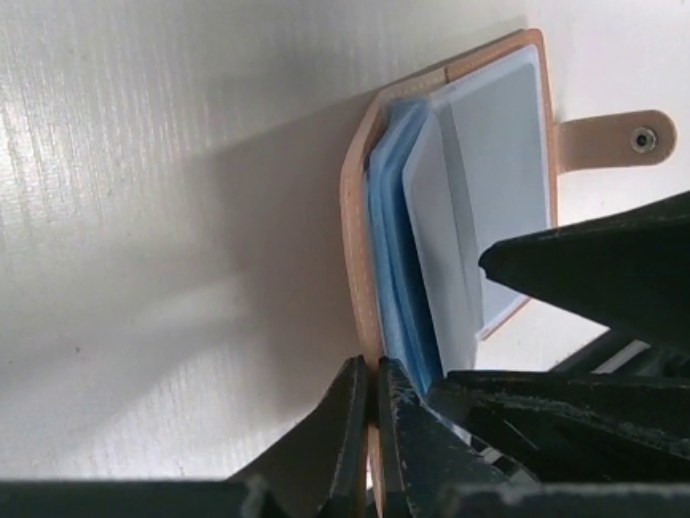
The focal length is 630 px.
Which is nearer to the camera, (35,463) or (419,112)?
(35,463)

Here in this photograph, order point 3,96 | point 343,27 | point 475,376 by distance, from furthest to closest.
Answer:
point 343,27, point 475,376, point 3,96

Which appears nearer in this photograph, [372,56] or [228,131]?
[228,131]

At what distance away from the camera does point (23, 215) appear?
0.408 feet

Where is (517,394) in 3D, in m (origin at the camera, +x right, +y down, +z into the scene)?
(0.038, 0.030, 0.135)

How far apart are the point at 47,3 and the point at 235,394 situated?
0.321 feet

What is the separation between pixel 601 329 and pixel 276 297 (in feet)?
0.709

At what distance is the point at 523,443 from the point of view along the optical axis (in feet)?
0.458

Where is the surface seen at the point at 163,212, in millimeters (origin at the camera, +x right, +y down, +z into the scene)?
(-41, -10, 144)

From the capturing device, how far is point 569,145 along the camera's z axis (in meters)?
0.249

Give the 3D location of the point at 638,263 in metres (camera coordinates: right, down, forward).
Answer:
(0.075, 0.001, 0.156)

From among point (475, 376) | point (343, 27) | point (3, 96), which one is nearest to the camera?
point (3, 96)

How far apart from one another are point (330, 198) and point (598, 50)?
16.2 centimetres

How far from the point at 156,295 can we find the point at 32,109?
0.046 m

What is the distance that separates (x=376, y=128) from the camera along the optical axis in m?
0.160

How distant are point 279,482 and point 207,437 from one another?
9.2 cm

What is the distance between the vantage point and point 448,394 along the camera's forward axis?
0.485ft

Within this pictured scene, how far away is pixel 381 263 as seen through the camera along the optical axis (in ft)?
0.450

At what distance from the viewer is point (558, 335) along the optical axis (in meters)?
0.288

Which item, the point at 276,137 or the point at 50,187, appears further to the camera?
the point at 276,137

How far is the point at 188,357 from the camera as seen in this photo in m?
0.155

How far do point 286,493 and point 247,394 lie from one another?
0.100 m

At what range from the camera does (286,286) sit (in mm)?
172
